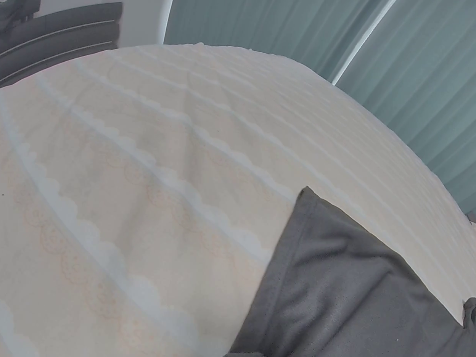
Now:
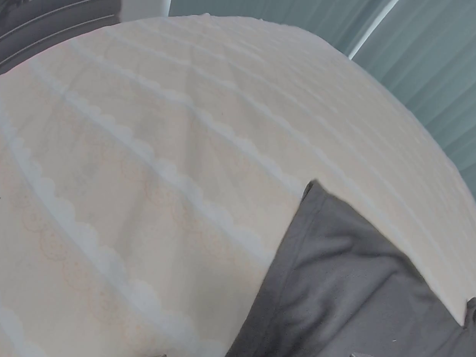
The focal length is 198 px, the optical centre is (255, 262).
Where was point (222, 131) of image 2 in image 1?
[218, 145]
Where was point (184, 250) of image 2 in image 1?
[184, 248]
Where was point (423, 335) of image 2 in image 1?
[424, 333]
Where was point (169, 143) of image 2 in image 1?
[170, 154]
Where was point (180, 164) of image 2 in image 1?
[180, 172]
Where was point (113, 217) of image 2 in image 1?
[116, 216]
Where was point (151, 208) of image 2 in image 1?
[153, 209]
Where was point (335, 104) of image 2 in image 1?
[321, 125]
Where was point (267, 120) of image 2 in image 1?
[259, 137]
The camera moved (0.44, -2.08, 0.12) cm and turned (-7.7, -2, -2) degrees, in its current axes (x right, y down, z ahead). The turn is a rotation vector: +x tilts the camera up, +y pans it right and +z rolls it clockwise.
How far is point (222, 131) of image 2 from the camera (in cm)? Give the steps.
Same point in image 1: (218, 145)
Lens distortion: too large to triangulate
Estimated depth ≈ 17.1 cm
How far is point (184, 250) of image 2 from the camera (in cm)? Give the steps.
Same point in image 1: (184, 248)
Lens distortion: small
Corrected for the turn = (184, 248) rotated by (7.7, 2, 2) degrees = (191, 219)
Disparity in y = 219 − 250 = -31 px
Pixels from centre = 219 − 262 = -43 px
Depth = (focal length × move down − pixels from centre × move ahead) / disparity = (198 × (-2.08) − (-43) × 0.12) / (-31) = (-411.84 − (-5.16)) / (-31) = -406.68 / (-31) = 13.1 cm
